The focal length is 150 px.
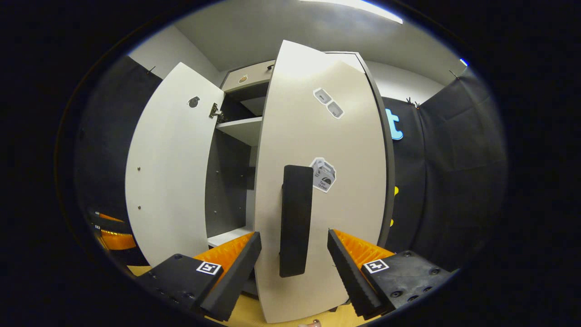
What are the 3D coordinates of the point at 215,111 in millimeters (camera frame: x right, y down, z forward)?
(-253, -208, 400)

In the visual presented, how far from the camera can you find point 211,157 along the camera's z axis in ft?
1.39

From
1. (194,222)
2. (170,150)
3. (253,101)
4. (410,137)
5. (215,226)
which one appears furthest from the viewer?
(410,137)

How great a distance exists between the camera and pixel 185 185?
0.32 metres

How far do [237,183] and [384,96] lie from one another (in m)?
1.24

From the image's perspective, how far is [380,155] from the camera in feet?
0.85

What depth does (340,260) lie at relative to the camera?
0.09 meters

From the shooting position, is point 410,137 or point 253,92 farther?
point 410,137

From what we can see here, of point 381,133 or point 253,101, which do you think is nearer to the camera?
point 381,133

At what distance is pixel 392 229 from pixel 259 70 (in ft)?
4.01

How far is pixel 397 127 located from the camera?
0.79 metres

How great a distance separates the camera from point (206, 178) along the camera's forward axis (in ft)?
1.32

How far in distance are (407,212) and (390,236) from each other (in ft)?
0.72

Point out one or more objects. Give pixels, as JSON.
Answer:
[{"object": "dark vertical handle", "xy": [296, 220]}]

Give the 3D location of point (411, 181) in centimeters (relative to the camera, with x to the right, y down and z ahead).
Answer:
(81.4, 11.4, 72.2)

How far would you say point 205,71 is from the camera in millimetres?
1071

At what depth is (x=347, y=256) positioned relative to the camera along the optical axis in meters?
0.08

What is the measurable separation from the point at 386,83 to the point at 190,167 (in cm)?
161.3
